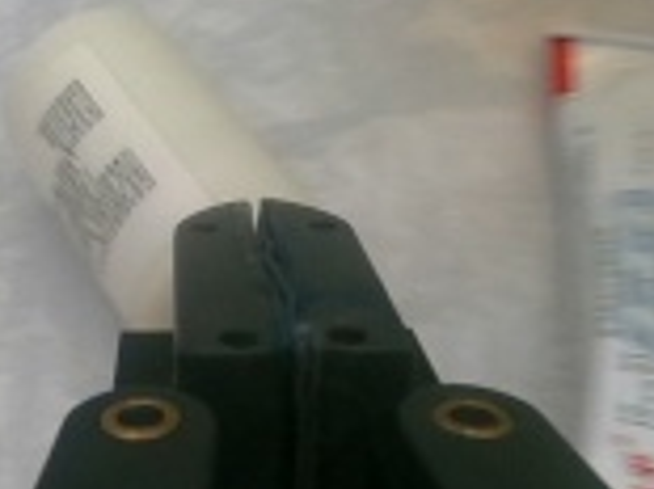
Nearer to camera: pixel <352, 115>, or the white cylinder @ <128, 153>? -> white cylinder @ <128, 153>
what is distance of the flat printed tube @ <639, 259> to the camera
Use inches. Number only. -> 5.2
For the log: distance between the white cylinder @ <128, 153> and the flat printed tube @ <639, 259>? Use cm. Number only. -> 7.1
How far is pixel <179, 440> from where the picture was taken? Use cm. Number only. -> 7.3
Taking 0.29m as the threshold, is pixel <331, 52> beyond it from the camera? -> no
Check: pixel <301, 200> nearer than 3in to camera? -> no
